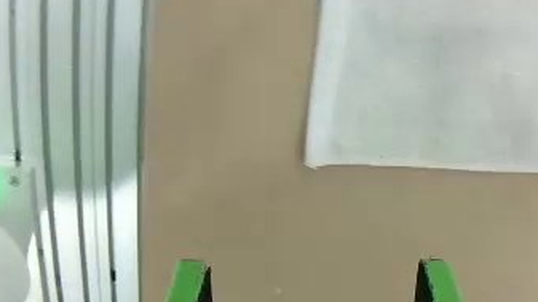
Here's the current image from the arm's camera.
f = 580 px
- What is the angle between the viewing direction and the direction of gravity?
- roughly 24 degrees
